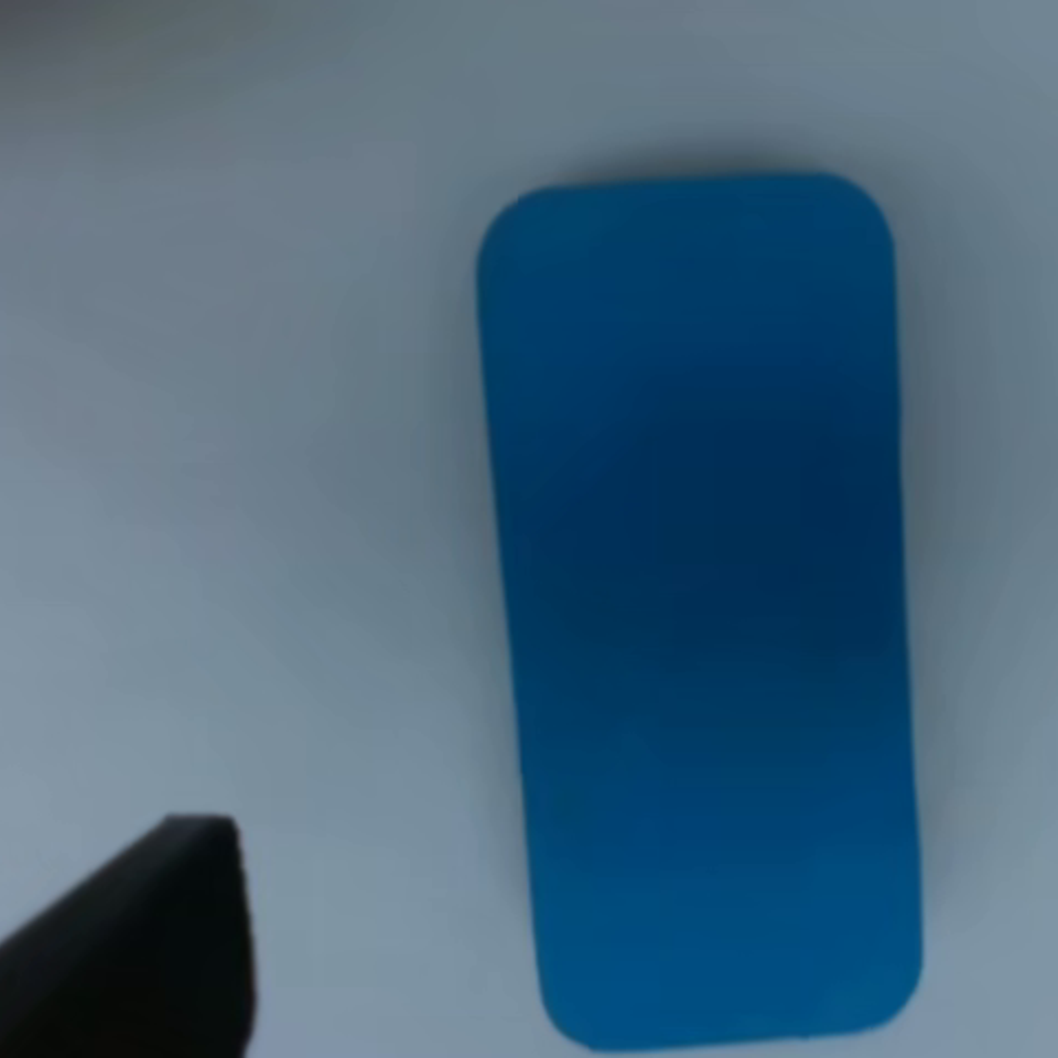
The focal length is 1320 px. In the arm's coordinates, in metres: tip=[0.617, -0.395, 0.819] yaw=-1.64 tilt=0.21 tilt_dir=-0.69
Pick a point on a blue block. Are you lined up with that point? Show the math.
Blue block: at (691, 369)
Going straight down, the gripper lands at: (636, 667)
Error right in the image: about 0.007 m
Error up in the image: about 0.041 m
Image right, in the arm's axes = (cos(yaw), sin(yaw)) = (cos(-1.64), sin(-1.64)) = (-0.069, -0.998)
Image up, in the arm's axes = (-sin(yaw), cos(yaw)) = (0.998, -0.069)
Move = error right * image right + error up * image up = 0.007 * (-0.069, -0.998) + 0.041 * (0.998, -0.069) = (0.040, -0.010) m
Target = tip + move = (0.617, -0.395) + (0.040, -0.010) = (0.657, -0.405) m
Distance to move = sqrt(0.040^2 + (-0.010)^2) = 0.041 m
Lined up (within 0.02 m)? 0.041 >= 0.02, so no
